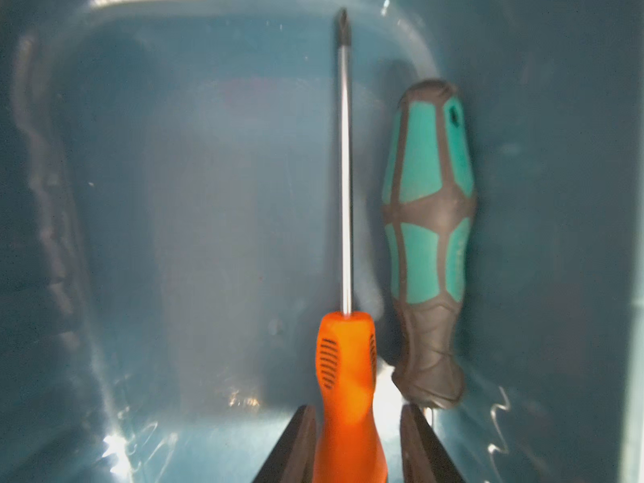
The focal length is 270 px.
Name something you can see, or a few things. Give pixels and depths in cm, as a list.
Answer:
- long-shafted orange-handled screwdriver (348, 368): 8.7 cm
- teal-and-grey handled screwdriver (428, 234): 8.2 cm

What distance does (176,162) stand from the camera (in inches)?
4.07

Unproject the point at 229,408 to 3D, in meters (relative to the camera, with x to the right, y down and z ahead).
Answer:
(-0.038, 0.065, 0.111)

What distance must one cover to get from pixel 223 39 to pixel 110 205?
6.8cm

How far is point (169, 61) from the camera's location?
9.9 centimetres

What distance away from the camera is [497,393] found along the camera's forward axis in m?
0.08

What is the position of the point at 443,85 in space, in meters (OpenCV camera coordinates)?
(0.038, -0.045, 0.084)

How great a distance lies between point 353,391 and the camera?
8.6 centimetres

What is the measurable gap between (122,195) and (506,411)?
0.484 ft

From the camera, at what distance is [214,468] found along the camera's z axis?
11.2cm

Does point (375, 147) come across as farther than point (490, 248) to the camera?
Yes

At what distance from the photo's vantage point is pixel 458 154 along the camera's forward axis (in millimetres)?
81

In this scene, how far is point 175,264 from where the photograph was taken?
0.11m

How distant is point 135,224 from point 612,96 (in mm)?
136

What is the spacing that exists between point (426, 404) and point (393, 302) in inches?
1.40

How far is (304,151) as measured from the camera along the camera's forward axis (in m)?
0.10

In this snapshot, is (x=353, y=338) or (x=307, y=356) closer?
(x=353, y=338)

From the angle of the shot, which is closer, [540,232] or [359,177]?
[540,232]
